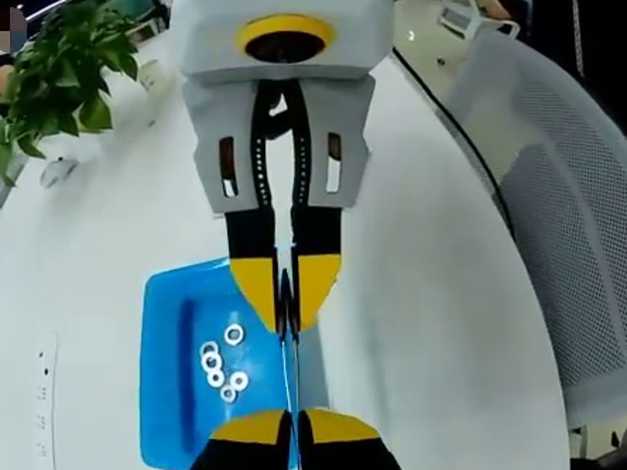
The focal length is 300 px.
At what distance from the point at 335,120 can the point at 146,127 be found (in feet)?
1.780

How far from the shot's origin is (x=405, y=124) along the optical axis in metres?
0.380

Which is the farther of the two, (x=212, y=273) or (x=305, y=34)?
(x=212, y=273)

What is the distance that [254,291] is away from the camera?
5.58 inches

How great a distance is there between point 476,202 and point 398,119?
16.8 centimetres

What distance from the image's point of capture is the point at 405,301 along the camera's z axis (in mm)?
248

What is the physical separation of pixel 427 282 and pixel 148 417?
263 mm

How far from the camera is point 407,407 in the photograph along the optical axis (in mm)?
199

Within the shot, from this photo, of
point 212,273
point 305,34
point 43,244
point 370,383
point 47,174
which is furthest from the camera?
point 47,174

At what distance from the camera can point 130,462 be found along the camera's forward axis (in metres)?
0.186

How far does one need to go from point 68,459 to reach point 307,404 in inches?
12.15

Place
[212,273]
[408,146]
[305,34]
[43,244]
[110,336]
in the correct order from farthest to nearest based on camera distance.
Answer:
[43,244] → [408,146] → [110,336] → [212,273] → [305,34]

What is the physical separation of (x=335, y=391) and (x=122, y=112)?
777 millimetres

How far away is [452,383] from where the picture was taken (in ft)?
0.664

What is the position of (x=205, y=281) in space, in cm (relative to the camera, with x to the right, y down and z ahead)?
(-9.6, 4.0, 25.0)

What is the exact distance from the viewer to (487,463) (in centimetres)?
15.6

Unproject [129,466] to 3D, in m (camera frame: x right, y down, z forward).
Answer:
(-0.180, 0.222, 0.183)

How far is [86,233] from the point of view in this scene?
1.222 feet

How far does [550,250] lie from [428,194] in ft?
0.525

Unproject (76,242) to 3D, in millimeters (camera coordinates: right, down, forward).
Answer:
(-374, -3, 367)

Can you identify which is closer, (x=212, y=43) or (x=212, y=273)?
(x=212, y=43)

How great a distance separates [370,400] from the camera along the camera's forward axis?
206 millimetres

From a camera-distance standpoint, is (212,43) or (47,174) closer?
(212,43)
